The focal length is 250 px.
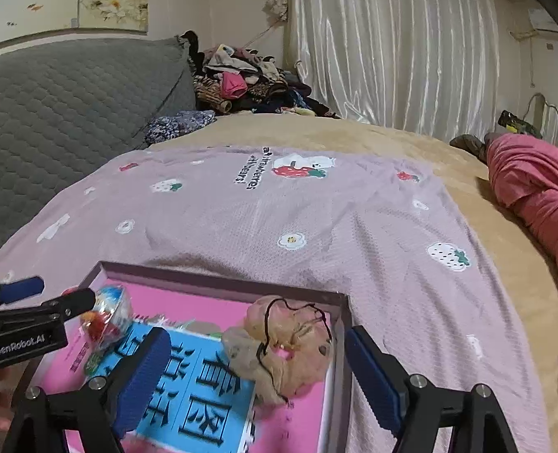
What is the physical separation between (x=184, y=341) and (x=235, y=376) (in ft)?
0.21

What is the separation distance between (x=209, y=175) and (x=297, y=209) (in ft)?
0.77

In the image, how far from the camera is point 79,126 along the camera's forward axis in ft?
2.07

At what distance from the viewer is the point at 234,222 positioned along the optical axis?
1.214 feet

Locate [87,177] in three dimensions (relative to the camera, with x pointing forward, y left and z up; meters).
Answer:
(0.578, 0.550, 0.166)

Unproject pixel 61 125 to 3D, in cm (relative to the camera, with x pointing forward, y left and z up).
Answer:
(55.1, 69.0, 36.9)

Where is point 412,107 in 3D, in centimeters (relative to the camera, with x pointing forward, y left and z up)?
(197.8, -127.0, 116.3)

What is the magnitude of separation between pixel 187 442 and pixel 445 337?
0.876ft

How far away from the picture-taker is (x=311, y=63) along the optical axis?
1.93m

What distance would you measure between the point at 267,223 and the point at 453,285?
27.6 centimetres

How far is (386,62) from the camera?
178.5 cm

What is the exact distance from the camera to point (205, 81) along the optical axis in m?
1.43

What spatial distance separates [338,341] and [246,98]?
1589mm

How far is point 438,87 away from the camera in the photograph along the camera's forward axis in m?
1.82

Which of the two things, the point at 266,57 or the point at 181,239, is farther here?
the point at 266,57

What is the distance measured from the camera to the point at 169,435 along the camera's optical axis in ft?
0.45

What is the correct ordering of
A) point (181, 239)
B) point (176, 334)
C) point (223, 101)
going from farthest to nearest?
1. point (223, 101)
2. point (181, 239)
3. point (176, 334)

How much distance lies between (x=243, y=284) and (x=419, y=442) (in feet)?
0.73

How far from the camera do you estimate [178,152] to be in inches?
27.15

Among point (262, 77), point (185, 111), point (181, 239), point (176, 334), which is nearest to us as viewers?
point (176, 334)

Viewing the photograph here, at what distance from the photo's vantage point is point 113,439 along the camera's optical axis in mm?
36

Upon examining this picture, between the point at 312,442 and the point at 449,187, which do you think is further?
the point at 449,187
